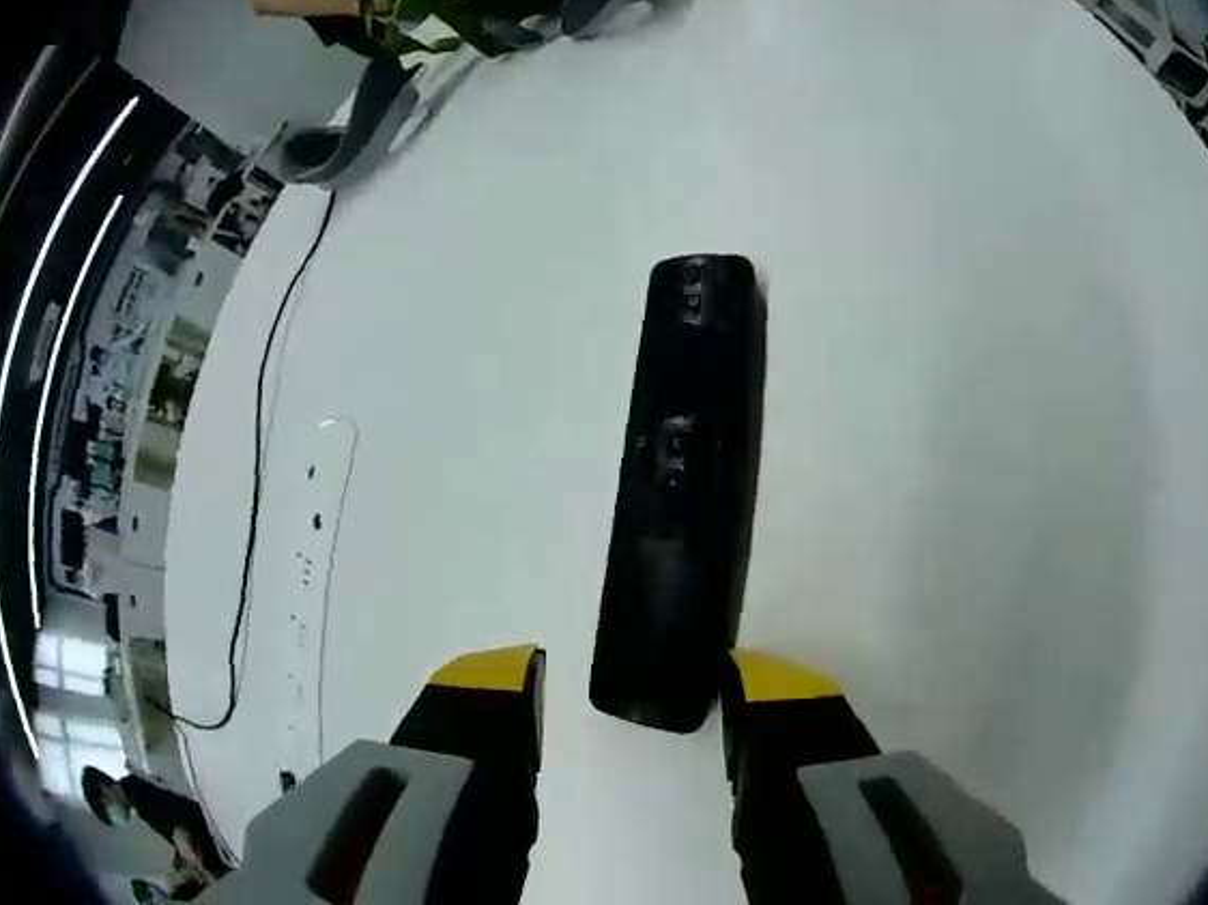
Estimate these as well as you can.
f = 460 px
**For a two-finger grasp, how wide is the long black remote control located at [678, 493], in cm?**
4.2 centimetres

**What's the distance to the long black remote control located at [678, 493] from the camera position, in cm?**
13.0 centimetres

